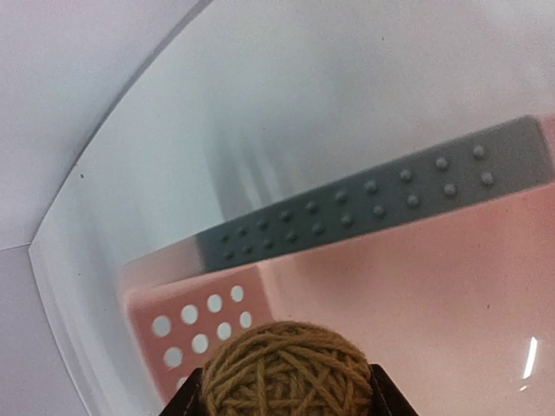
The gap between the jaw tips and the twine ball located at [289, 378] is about 2.6 cm.
